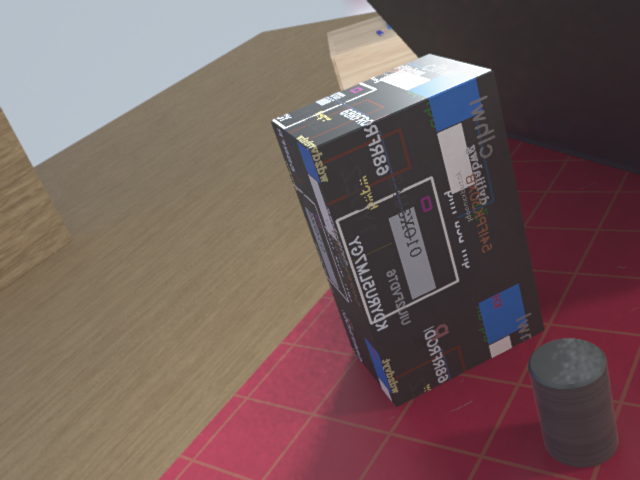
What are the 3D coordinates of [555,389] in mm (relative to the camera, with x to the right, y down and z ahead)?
(104, 66, 311)

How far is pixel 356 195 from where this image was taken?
346mm

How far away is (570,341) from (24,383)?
2.226m

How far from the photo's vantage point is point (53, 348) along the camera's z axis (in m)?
2.386

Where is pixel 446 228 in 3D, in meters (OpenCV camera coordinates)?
(0.067, -0.006, 0.371)

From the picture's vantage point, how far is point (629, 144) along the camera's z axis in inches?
20.10

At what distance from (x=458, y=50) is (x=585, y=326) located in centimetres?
26.2

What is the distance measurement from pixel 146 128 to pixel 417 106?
442.7 centimetres

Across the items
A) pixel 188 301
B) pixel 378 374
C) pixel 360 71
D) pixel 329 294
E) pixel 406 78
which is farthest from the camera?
pixel 188 301

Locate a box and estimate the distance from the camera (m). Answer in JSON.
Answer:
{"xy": [416, 220], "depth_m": 0.363}

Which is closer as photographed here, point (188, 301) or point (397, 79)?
point (397, 79)

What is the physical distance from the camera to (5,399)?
2.196 m

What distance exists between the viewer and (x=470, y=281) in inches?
15.31

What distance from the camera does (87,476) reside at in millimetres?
1759

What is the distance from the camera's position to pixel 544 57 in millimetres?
480

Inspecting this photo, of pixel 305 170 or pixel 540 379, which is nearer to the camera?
pixel 540 379

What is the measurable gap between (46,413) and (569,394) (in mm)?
2020

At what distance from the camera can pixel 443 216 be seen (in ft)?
1.206
